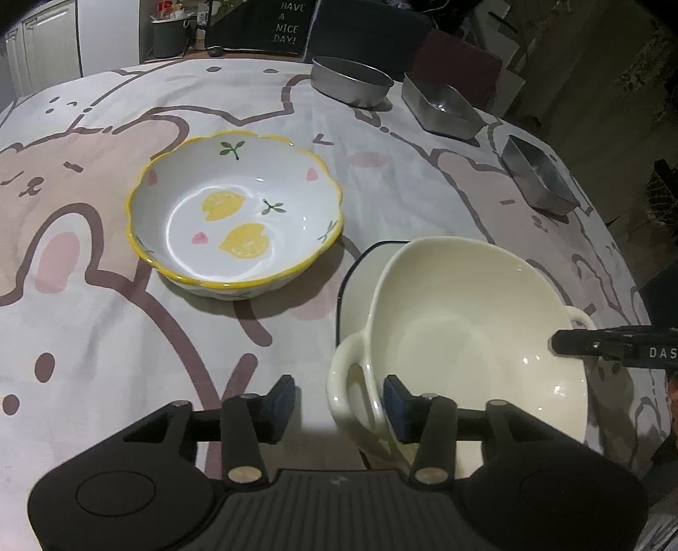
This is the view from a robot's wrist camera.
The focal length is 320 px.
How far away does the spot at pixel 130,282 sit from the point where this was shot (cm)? Roughly 18.4 centimetres.
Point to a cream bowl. 466,339
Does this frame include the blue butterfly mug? nope
